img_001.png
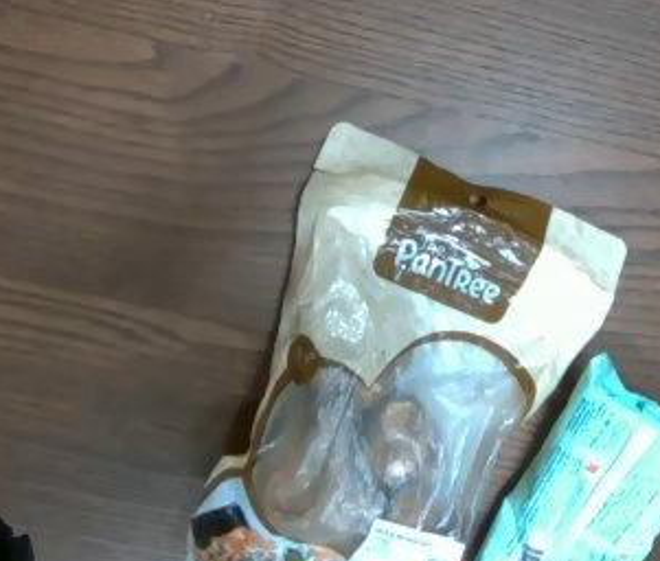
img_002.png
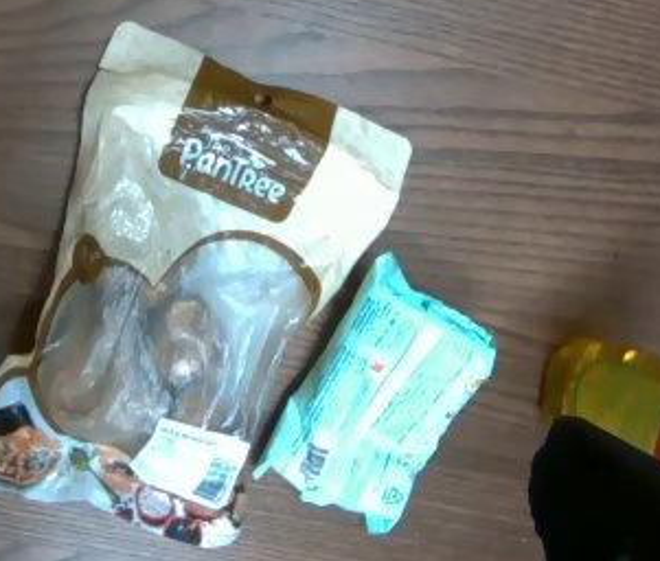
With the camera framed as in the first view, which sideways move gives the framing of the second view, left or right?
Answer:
right
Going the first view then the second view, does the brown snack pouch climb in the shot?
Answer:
yes
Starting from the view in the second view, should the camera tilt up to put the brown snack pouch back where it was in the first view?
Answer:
yes
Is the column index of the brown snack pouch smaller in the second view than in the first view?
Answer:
yes
